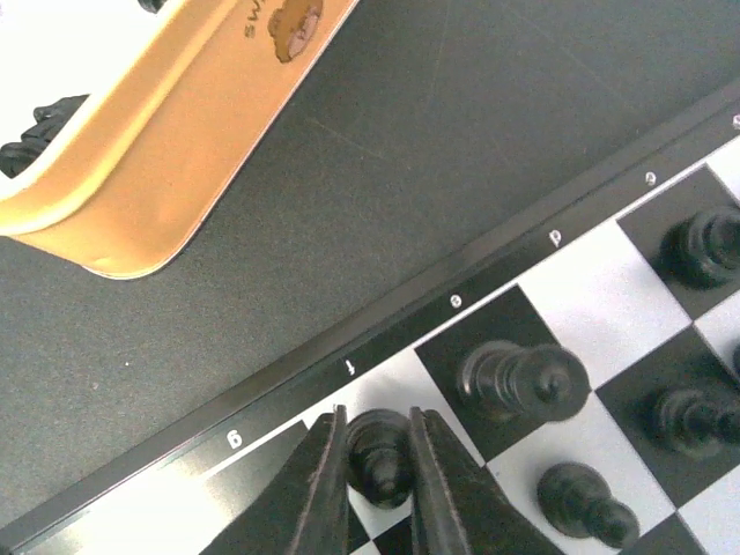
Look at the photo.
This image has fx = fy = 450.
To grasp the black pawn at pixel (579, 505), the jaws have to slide right.
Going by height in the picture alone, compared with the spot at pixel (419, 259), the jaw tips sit lower.
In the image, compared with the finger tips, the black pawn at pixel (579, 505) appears lower.
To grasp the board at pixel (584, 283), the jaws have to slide right.
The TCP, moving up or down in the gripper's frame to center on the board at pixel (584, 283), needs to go 0.8 inches up.
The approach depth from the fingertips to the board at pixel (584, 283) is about 1.2 inches.
